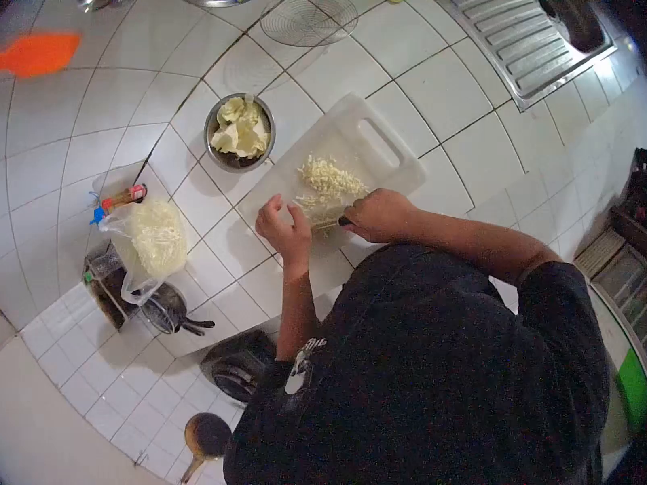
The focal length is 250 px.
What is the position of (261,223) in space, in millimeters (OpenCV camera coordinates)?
(-129, -41, 506)

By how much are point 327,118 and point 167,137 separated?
1.447 feet

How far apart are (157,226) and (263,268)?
31.5 centimetres

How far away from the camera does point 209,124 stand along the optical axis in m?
0.444

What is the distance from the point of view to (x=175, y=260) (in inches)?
24.34

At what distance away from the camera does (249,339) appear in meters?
0.846

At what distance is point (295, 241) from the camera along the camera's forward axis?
484 millimetres

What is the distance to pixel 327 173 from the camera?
488 millimetres

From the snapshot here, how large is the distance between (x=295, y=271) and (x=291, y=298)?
0.056m

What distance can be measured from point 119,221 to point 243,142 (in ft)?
1.322

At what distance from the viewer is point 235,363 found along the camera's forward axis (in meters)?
0.846

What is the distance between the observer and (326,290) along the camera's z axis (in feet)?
1.944

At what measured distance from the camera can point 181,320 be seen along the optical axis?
0.730m

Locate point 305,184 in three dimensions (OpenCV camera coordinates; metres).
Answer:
(-0.037, -0.123, 0.515)

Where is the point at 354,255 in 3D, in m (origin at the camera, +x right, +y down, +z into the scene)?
(0.072, 0.031, 0.571)

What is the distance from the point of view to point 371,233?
1.343 feet
